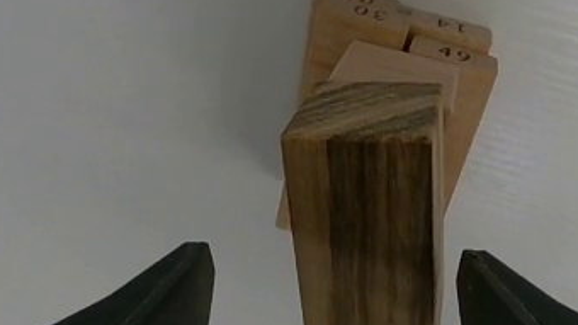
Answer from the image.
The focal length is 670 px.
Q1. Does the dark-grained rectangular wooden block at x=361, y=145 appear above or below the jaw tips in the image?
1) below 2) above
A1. 2

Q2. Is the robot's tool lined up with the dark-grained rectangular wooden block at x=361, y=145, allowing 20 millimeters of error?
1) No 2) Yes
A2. 1

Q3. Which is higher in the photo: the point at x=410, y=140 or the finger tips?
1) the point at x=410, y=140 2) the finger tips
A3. 1

